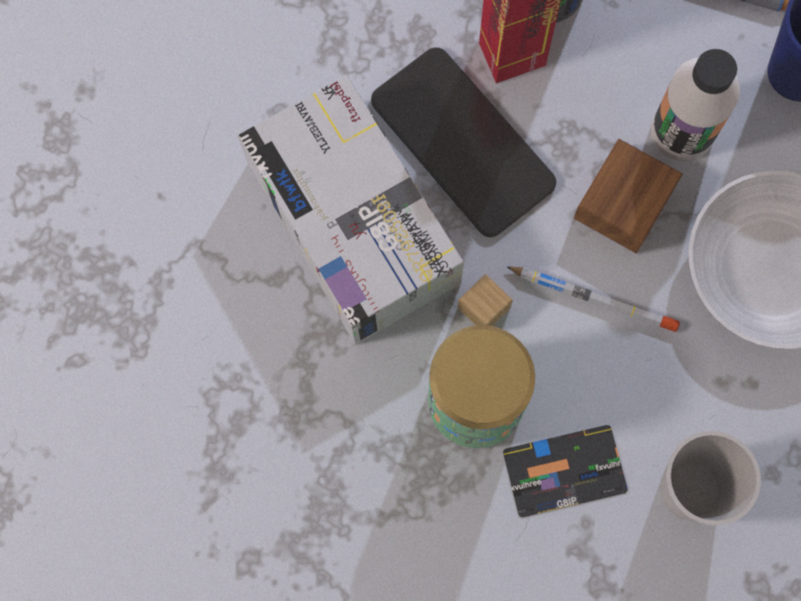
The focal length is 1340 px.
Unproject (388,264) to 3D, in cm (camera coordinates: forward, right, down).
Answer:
(99.8, -0.9, -2.7)

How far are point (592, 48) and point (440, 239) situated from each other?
0.233 meters

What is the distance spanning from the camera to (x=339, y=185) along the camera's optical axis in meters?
1.013

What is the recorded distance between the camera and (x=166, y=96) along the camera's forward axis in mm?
1103

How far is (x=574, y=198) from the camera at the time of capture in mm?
1078

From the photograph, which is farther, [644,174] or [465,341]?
[644,174]

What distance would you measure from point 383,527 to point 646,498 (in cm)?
20.1

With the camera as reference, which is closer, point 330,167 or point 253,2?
point 330,167

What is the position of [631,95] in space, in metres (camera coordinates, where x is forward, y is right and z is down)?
(1.098, 0.189, -0.167)

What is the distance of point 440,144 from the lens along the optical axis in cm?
108.2

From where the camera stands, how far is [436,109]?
108.9 centimetres

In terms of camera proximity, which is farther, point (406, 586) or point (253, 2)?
point (253, 2)

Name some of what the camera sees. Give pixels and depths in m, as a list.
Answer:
- box (352, 209): 1.008 m
- phone (463, 142): 1.082 m

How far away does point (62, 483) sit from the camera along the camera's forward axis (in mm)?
1029

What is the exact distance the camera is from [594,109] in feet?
3.595

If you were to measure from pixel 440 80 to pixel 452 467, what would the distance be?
1.031 ft

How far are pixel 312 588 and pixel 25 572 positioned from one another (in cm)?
21.8

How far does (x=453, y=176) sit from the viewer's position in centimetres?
107.5
